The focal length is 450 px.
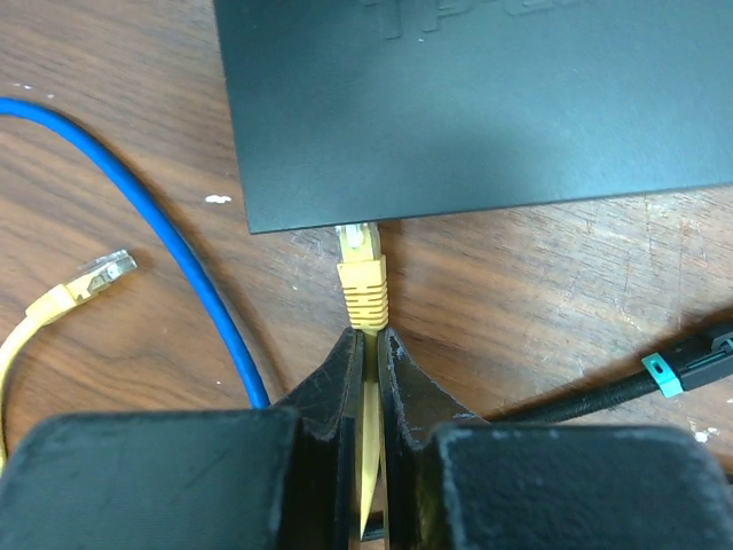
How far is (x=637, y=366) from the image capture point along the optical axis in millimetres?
137

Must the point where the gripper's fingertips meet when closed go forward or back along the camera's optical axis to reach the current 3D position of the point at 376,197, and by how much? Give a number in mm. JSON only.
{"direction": "back", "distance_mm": 33}

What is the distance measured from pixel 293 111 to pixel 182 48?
0.198 feet

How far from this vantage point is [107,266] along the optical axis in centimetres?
16.2

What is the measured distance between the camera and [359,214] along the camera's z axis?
118mm

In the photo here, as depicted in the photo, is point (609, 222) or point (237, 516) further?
point (609, 222)

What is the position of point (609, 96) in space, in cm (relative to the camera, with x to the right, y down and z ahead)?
(5.3, -4.2, 10.0)

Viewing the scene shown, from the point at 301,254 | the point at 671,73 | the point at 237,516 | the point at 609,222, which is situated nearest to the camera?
the point at 237,516

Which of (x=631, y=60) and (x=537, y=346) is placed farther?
(x=537, y=346)

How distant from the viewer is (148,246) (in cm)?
16.3

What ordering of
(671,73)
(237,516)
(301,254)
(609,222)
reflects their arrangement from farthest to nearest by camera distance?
(301,254) > (609,222) > (671,73) > (237,516)

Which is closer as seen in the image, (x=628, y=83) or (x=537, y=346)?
(x=628, y=83)

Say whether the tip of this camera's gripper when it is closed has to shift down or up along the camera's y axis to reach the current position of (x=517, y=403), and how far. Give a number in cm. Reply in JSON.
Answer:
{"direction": "down", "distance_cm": 2.2}

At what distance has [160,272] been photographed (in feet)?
0.540

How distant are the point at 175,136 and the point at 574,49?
0.408 ft

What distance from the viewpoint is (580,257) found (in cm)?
13.4

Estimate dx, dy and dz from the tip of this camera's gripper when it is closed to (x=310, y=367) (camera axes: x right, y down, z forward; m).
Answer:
(-0.021, 0.012, 0.010)

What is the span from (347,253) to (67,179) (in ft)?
0.384

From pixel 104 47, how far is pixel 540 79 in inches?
5.62

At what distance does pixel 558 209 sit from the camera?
0.435 ft

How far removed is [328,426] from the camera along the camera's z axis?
73mm

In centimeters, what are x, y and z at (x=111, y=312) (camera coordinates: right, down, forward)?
(-10.2, 1.2, 17.3)

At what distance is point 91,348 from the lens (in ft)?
0.584

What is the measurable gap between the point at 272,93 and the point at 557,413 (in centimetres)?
12.6

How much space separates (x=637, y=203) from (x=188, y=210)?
14.4 centimetres

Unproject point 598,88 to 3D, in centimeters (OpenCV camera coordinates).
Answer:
(5.0, -4.4, 10.1)

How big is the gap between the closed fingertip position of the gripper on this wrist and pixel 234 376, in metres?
0.057
